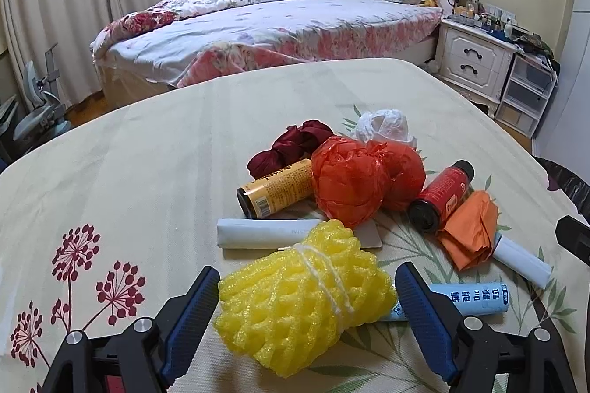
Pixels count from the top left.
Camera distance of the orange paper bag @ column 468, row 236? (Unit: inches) Roughly 5 in
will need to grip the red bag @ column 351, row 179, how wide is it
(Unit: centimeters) Roughly 5 cm
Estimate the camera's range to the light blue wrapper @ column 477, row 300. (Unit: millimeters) Roughly 113 mm
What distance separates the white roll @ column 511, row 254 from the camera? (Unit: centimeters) Roughly 13 cm
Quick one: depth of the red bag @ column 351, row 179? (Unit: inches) Roughly 5 in
